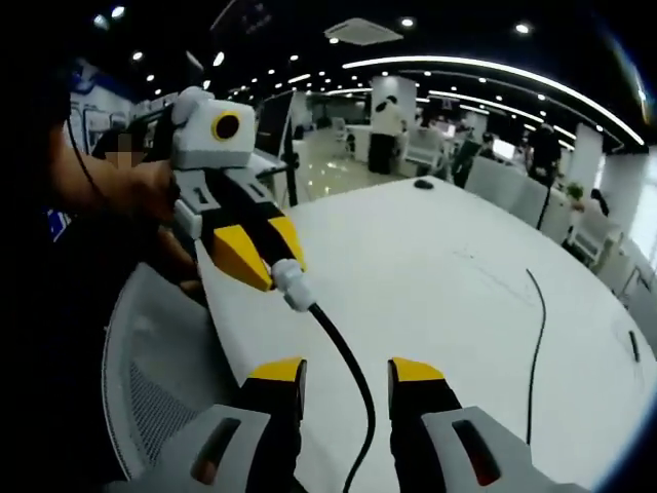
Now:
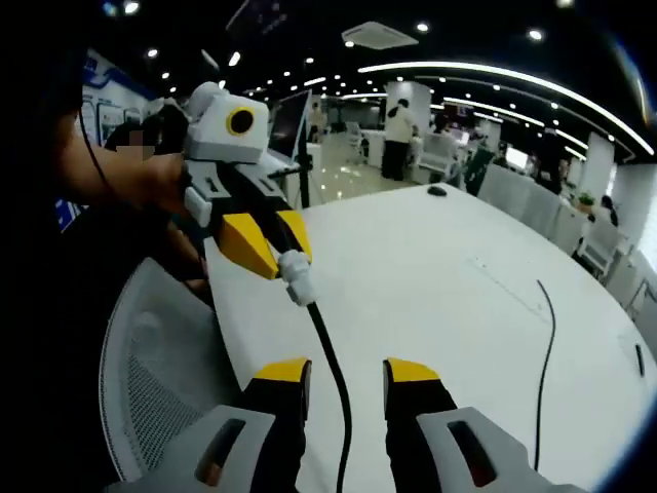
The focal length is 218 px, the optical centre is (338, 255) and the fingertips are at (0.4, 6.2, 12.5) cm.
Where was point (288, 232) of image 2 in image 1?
[280, 241]
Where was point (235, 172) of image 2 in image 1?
[224, 177]
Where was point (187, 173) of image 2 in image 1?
[175, 184]
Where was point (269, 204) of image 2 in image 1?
[260, 212]
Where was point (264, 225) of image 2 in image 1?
[255, 237]
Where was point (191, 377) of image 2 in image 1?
[187, 377]
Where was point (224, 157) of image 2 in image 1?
[211, 164]
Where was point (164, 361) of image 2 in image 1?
[161, 363]
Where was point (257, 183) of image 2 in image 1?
[246, 188]
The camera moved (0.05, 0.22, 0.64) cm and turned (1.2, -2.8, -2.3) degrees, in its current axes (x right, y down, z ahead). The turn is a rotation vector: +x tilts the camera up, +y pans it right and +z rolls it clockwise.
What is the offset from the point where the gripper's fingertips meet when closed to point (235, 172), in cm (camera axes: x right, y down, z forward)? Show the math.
Same point in image 1: (224, 177)
Lens distortion: too large to triangulate
Depth by eye ≈ 17.3 cm
Right of the camera ≈ -9.4 cm
Down from the camera ≈ -7.7 cm
From the fingertips = (right, down, depth) - fingertips = (-9.4, -7.7, 17.3) - (0.4, 6.2, 12.5) = (-9.8, -13.9, 4.8) cm
Is that point where the fingertips would close? no
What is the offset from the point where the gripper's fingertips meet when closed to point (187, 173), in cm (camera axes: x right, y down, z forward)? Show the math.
Same point in image 1: (175, 184)
Lens distortion: too large to triangulate
Depth by eye ≈ 13.7 cm
Right of the camera ≈ -12.3 cm
Down from the camera ≈ -6.7 cm
From the fingertips = (right, down, depth) - fingertips = (-12.3, -6.7, 13.7) - (0.4, 6.2, 12.5) = (-12.7, -12.9, 1.2) cm
Is that point where the fingertips would close? no
